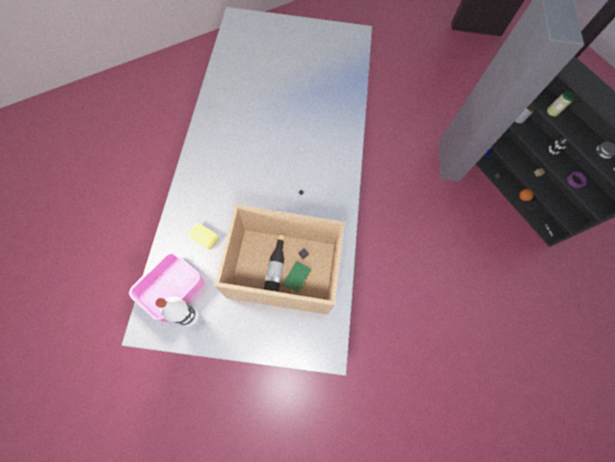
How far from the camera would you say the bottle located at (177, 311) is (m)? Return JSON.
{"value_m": 1.10}
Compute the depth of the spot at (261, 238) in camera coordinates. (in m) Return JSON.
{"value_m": 1.42}
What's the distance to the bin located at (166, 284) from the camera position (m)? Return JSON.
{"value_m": 1.33}
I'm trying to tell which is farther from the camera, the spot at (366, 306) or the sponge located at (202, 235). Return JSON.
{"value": "spot at (366, 306)"}
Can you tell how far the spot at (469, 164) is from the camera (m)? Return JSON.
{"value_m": 2.25}
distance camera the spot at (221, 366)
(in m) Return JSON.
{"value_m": 1.92}
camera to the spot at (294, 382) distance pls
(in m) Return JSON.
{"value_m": 1.91}
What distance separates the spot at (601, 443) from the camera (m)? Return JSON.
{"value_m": 1.87}
